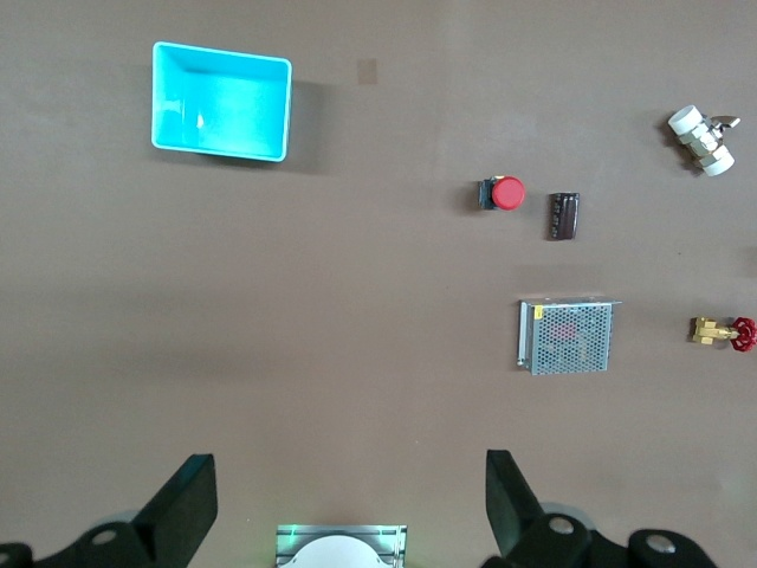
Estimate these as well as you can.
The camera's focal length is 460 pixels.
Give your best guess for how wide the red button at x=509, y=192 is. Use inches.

1.5 inches wide.

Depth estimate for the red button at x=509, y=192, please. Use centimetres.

It's 53.0 centimetres away.

